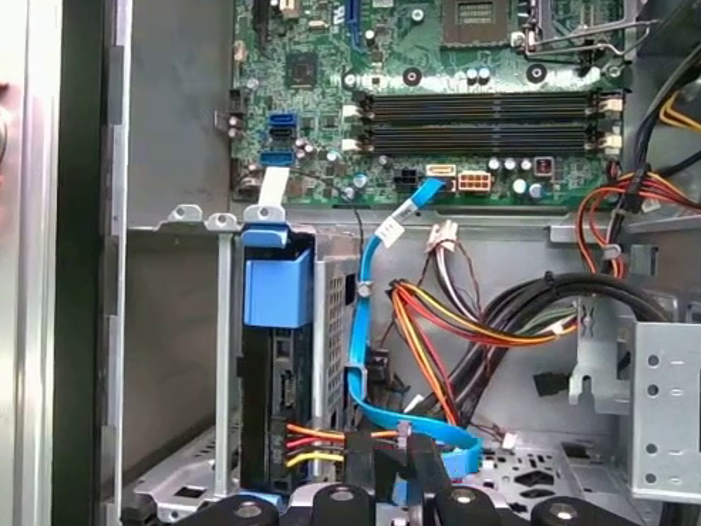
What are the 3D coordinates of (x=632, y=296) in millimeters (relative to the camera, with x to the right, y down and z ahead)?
(127, 15, 254)

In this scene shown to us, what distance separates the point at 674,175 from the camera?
326 millimetres

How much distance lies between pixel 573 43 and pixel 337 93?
0.476 feet

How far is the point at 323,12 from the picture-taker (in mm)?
356

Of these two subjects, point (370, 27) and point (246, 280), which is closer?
point (246, 280)

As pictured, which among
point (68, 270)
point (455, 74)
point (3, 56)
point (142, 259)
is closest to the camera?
point (68, 270)

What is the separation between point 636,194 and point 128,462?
0.915 ft

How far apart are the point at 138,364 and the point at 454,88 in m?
0.239

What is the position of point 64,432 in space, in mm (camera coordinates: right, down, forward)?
(-113, 67, 223)

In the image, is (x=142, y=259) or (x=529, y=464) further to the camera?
(x=529, y=464)

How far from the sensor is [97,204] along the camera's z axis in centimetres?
21.8

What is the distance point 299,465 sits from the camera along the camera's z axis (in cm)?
22.6

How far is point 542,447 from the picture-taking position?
350mm

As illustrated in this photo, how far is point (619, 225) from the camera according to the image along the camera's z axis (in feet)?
1.015

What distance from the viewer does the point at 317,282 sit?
23.0 centimetres

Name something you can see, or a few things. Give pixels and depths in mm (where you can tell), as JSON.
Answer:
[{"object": "disk", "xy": [279, 384], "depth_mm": 227}, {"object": "blue flat cable", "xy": [366, 319]}]

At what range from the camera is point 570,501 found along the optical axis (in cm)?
10.9

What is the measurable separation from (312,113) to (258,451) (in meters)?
0.217
